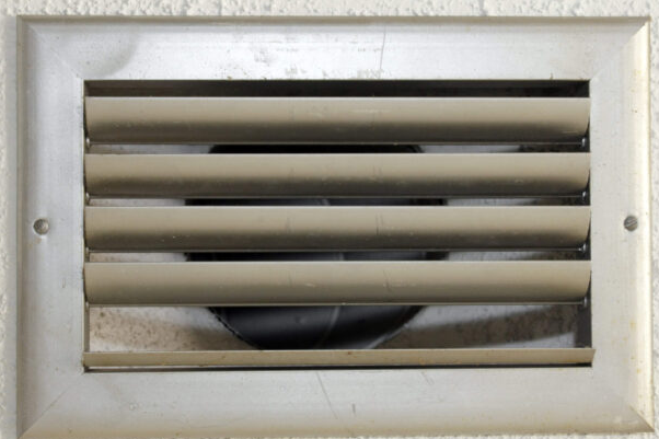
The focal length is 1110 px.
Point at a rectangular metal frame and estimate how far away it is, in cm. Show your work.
Pixel: (333, 389)
Endpoints: (22, 235), (648, 227)
Span in pixels = sqrt((648 - 22)^2 + (235 - 227)^2) = 626 px
Real span ≈ 29.5 cm
Depth = focal length * real span / span in pixels = 1110 * 29.5 / 626 = 52.3 cm
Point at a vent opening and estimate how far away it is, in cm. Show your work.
Pixel: (335, 216)
Endpoints: (85, 216), (585, 216)
Span in pixels = 585 - 85 = 500 px
Real span ≈ 23.5 cm
Depth = focal length * real span / span in pixels = 1110 * 23.5 / 500 = 52.2 cm
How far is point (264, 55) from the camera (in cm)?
52.5
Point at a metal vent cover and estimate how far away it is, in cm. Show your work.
Pixel: (365, 206)
Endpoints: (23, 219), (645, 215)
Span in pixels = sqrt((645 - 23)^2 + (219 - 215)^2) = 622 px
Real span ≈ 29.3 cm
Depth = focal length * real span / span in pixels = 1110 * 29.3 / 622 = 52.3 cm
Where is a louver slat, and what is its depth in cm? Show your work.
Pixel: (336, 356)
Endpoints: (82, 360), (590, 356)
Span in pixels = sqrt((590 - 82)^2 + (360 - 356)^2) = 508 px
Real span ≈ 23.7 cm
Depth = focal length * real span / span in pixels = 1110 * 23.7 / 508 = 51.8 cm
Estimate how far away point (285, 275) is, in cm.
51.8
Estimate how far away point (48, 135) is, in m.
0.521
